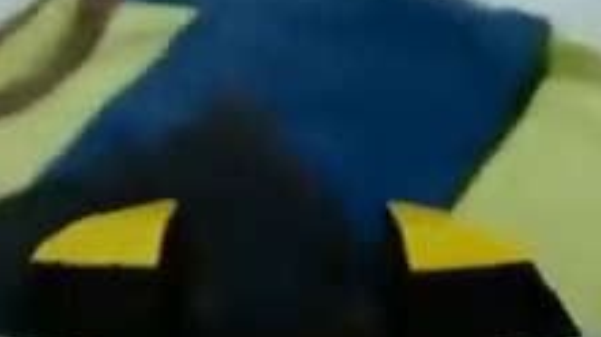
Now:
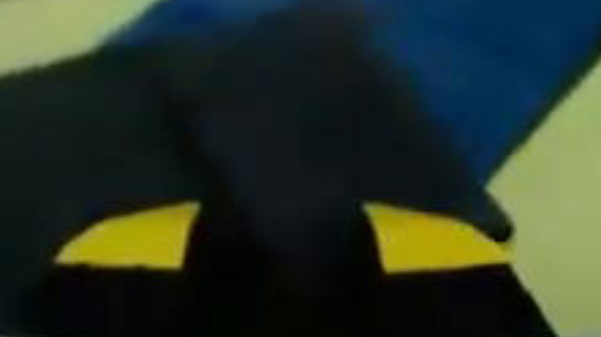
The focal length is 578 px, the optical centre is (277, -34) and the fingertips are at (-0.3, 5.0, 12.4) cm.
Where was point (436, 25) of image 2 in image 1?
[345, 116]
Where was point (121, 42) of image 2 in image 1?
[53, 172]
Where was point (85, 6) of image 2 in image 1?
[21, 140]
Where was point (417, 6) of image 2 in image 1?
[326, 99]
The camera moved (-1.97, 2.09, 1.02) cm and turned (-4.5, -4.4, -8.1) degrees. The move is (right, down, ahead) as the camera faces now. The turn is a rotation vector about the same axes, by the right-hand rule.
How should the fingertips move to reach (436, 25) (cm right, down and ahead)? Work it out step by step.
Same point in image 1: (345, 116)
Lens distortion: small
With the camera's turn undone = (345, 116) rotated by (4.5, 4.4, 8.1) degrees = (370, 81)
Disparity in x = 370 - 436 = -66 px
Pixels from centre = 370 - 277 = 93 px
Depth = (focal length * move right - pixels from centre * move ahead) / disparity = (578 * (-1.97) - 93 * 1.02) / (-66) = (-1138.66 - 94.86) / (-66) = -1233.52 / (-66) = 18.7 cm
Right of the camera ≈ 5.3 cm
Down from the camera ≈ 2.0 cm
From the fingertips = (right, down, depth) - fingertips = (5.3, 2.0, 18.7) - (-0.3, 5.0, 12.4) = (5.6, -3.0, 6.3) cm
Between the fingers? no
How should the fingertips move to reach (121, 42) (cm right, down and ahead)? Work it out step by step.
Same point in image 1: (53, 172)
Lens distortion: too large to triangulate
Depth ≈ 17.2 cm
Right of the camera ≈ -4.8 cm
Down from the camera ≈ 2.3 cm
From the fingertips = (right, down, depth) - fingertips = (-4.8, 2.3, 17.2) - (-0.3, 5.0, 12.4) = (-4.5, -2.7, 4.8) cm
Between the fingers? no
